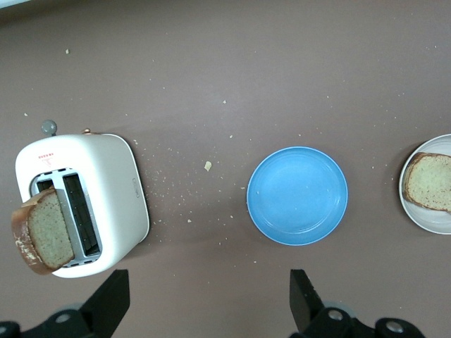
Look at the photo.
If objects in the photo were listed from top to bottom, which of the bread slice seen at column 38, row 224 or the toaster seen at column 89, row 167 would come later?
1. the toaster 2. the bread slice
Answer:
2. the bread slice
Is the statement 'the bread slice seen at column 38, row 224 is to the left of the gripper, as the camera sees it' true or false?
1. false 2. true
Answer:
2. true
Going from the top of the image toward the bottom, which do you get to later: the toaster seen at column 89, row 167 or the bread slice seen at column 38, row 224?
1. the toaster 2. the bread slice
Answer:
2. the bread slice
